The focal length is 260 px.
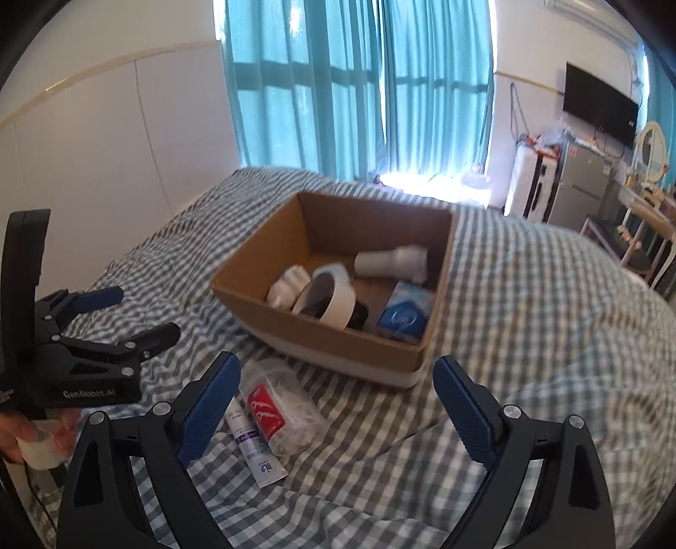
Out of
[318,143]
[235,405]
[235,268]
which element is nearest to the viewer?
[235,405]

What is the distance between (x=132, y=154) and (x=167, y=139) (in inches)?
4.95

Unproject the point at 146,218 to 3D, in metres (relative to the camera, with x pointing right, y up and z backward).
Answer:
(-0.570, 0.192, -0.608)

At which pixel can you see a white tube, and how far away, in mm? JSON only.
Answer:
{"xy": [256, 444], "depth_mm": 212}

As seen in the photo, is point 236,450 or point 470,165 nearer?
point 236,450

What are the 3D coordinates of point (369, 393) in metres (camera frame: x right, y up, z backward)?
(0.034, -0.117, -0.260)

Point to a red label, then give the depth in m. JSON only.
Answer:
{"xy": [279, 410], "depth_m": 0.206}

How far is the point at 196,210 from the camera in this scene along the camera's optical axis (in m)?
0.586

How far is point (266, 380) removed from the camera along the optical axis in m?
0.229

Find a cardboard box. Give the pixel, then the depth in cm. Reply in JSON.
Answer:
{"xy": [338, 342], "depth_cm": 20.2}

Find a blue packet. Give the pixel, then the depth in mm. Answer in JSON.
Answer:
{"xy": [406, 313], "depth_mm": 286}

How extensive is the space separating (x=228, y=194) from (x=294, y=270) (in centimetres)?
42.0

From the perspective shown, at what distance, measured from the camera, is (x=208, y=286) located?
1.244 feet

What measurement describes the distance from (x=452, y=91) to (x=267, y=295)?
221.9 centimetres

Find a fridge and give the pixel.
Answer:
[583,186]

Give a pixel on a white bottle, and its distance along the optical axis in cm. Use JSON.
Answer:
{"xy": [391, 262], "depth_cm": 32.5}

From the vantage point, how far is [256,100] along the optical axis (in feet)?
2.882

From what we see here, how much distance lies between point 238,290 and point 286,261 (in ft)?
0.306

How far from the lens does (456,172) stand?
6.483ft

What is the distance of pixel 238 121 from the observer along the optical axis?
80.5 cm

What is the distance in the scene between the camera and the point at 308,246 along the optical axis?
0.402 meters

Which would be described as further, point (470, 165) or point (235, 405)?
point (470, 165)

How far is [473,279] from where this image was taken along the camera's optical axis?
315mm
